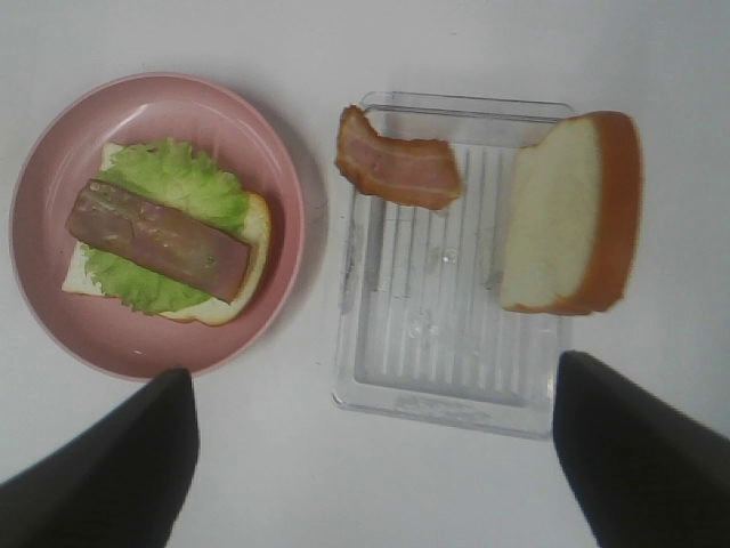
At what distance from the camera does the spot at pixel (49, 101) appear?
43.7cm

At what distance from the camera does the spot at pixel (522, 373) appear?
37.7cm

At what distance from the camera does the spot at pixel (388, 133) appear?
38.7cm

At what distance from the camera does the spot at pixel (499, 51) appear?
40.1cm

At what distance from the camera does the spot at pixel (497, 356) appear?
37.9cm

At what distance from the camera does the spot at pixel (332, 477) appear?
38.5cm

